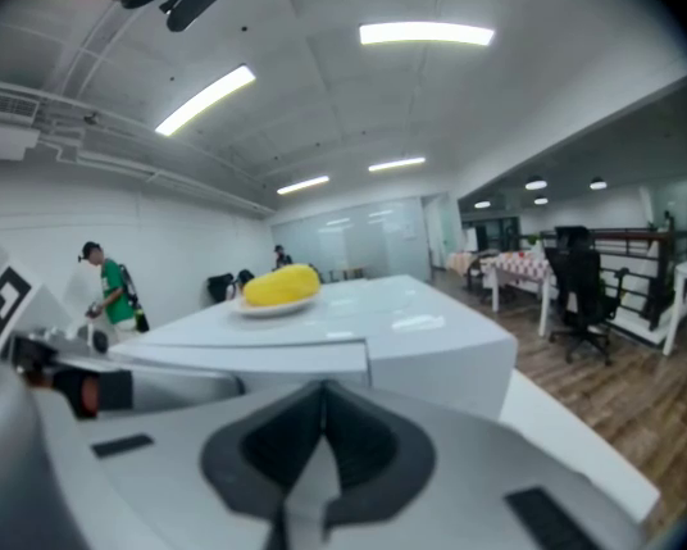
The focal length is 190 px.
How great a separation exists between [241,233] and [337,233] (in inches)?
101.59

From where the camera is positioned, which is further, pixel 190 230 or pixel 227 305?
pixel 190 230

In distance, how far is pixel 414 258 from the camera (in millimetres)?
5038

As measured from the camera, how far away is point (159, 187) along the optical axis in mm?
2316

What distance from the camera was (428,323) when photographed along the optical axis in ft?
0.460

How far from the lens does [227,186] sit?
3.829 m

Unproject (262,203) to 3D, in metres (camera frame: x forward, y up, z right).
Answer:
(5.218, 2.147, -2.353)

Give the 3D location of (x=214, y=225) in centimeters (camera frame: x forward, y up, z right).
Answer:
(358.6, 112.4, -274.9)

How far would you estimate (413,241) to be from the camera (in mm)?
5015

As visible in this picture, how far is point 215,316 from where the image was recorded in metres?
0.269

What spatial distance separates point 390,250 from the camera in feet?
16.817

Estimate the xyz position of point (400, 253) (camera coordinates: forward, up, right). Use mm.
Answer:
(5084, 584, 1517)

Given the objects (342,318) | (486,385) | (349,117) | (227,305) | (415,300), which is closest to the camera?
(486,385)

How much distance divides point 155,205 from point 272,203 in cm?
365.0

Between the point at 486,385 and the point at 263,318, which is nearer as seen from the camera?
the point at 486,385

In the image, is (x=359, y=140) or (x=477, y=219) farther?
(x=477, y=219)

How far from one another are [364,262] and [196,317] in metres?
5.067

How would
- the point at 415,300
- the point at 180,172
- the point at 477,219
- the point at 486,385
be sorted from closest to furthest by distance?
1. the point at 486,385
2. the point at 415,300
3. the point at 180,172
4. the point at 477,219

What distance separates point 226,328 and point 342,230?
5323 mm

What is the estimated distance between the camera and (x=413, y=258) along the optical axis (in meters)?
5.039

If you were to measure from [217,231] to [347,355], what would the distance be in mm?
4572

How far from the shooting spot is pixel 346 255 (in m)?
5.348

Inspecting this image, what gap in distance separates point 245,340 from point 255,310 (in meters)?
0.050
